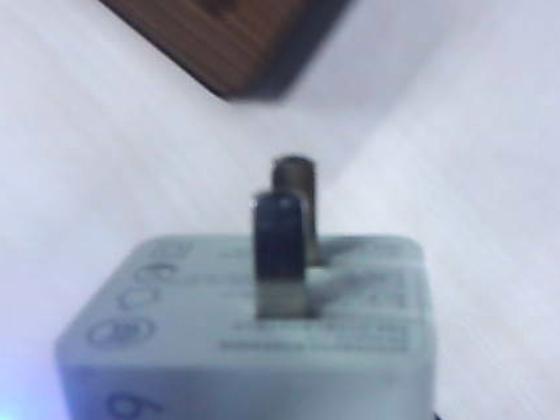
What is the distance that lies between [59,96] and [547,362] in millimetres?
179

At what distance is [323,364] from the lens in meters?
0.068

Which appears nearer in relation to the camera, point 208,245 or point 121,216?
point 208,245

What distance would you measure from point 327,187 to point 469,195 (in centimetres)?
4.4

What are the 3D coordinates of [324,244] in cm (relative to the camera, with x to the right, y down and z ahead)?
(0.7, 0.6, 10.0)

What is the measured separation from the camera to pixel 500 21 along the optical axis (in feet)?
0.523

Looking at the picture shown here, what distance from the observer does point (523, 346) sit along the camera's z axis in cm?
17.9

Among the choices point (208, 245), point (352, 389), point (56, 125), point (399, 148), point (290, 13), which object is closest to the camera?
point (352, 389)

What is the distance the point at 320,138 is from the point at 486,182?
0.052m

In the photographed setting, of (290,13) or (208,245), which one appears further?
(290,13)

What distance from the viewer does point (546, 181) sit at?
0.544 ft

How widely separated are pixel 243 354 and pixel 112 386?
0.015 meters

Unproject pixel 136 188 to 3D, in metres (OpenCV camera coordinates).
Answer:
(-0.048, -0.007, 0.208)

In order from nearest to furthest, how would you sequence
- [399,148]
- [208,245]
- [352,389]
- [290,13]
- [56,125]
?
[352,389] → [208,245] → [290,13] → [399,148] → [56,125]

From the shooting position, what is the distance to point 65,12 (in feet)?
0.659

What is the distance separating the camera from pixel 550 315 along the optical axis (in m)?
0.174

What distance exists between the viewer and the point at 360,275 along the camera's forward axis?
87 millimetres

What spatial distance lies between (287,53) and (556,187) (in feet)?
0.290

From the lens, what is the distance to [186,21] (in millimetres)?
153

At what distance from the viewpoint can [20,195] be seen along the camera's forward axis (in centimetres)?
22.3

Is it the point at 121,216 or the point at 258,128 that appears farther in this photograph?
the point at 121,216

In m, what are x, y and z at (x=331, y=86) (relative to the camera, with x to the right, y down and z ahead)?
(0.015, -0.038, 0.179)

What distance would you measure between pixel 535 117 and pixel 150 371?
13.4 cm
